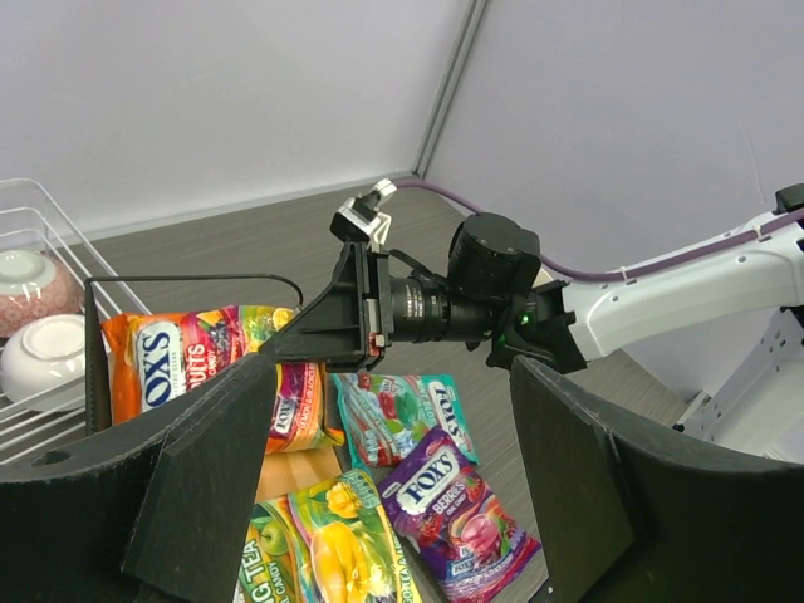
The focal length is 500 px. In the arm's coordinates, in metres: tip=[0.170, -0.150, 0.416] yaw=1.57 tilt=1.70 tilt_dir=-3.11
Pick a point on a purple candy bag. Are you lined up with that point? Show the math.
Purple candy bag: at (440, 505)
Going straight down, the gripper lands at: (300, 588)
Offset right in the image ≈ 0.145 m
Offset up in the image ≈ 0.136 m
Image right, in the arm's axes = (cos(yaw), sin(yaw)) = (cos(1.57), sin(1.57)) = (0.001, 1.000)
Image up, in the arm's axes = (-sin(yaw), cos(yaw)) = (-1.000, 0.001)
Move = offset right × image right + offset up × image up = 0.145 × (0.001, 1.000) + 0.136 × (-1.000, 0.001) = (-0.136, 0.145) m
Target = tip + move = (0.170, -0.150) + (-0.136, 0.145) = (0.034, -0.005) m
Length of the move = √((-0.136)² + 0.145²) = 0.199 m
Lined up (within 0.02 m)? 0.199 ≥ 0.02, so no
